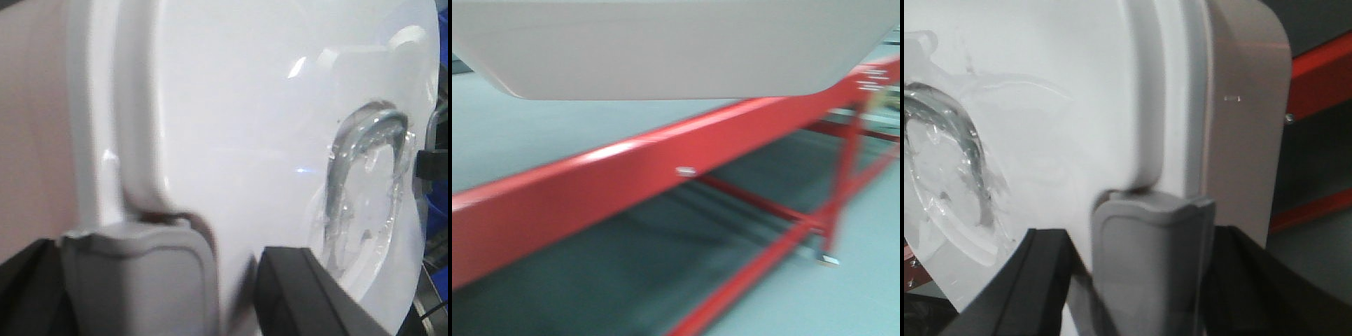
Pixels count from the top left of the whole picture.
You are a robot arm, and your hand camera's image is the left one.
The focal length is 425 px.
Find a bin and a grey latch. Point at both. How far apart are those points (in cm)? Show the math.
Bin: at (247, 121), depth: about 11.0 cm
Grey latch: at (143, 313), depth: about 8.5 cm
Gap across the image: about 4.9 cm
Depth gap = 11.0 - 8.5 = 2.5 cm
Straight-line distance = sqrt(gap across the image^2 + depth gap^2) = sqrt(4.9^2 + 2.5^2) = 5.5 cm
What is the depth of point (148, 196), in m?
0.09
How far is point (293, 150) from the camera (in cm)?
14.1
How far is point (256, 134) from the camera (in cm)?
11.4
